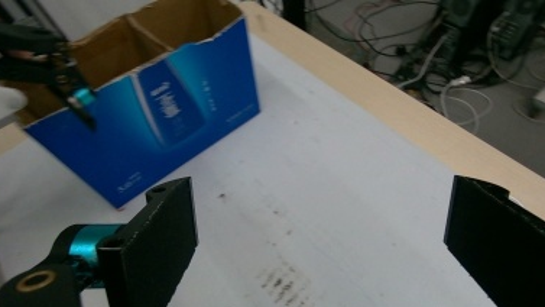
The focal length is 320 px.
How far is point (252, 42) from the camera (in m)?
0.589
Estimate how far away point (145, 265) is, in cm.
7.0
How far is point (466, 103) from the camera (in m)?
1.350
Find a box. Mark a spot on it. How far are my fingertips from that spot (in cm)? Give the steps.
Where the fingertips would meet: at (312, 191), depth ≈ 11.2 cm
Box: at (165, 60), depth ≈ 32.2 cm
Forward = object depth - fingertip depth = 32.2 - 11.2 = 21.0 cm
Right of the fingertips ≈ -13.4 cm
Down from the fingertips ≈ -12.3 cm
Total distance = √(forward² + right² + down²) = √(21.0² + (-13.4)² + (-12.3)²) = 27.8 cm
